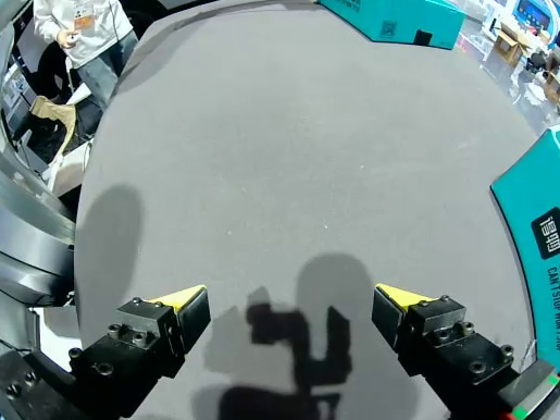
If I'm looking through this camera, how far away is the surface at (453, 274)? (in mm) ~196 millimeters
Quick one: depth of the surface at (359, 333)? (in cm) ~18.6 centimeters
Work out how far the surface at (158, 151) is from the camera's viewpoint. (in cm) ~29.2 centimeters
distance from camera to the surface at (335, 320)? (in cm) ~19.3 centimeters
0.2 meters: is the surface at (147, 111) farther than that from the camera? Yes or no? yes
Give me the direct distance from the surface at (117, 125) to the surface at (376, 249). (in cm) ~46.2 centimeters
